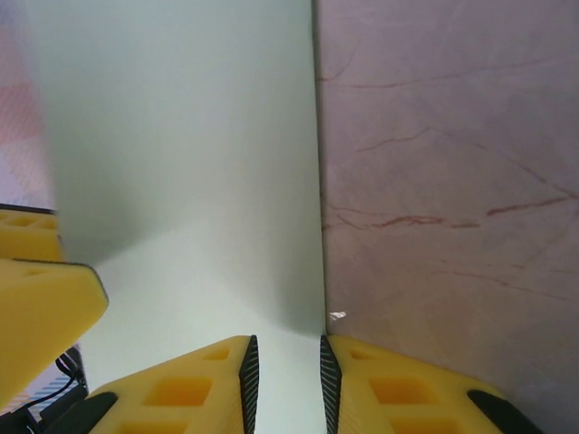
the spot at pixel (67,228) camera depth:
127 millimeters
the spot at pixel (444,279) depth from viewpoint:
62 millimeters
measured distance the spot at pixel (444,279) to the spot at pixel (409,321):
14 millimeters
